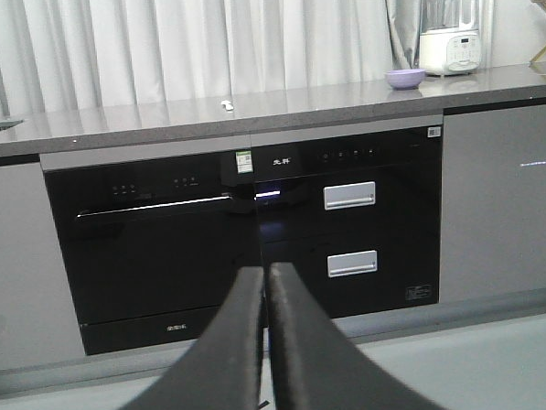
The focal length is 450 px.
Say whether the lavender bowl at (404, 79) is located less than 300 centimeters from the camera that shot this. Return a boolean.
True
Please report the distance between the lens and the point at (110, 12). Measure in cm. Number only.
172
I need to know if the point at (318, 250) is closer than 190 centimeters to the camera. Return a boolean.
True
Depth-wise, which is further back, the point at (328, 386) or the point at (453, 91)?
point at (453, 91)
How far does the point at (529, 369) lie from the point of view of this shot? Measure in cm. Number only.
144
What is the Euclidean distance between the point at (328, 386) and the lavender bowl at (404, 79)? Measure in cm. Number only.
156
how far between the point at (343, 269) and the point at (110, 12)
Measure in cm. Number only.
131
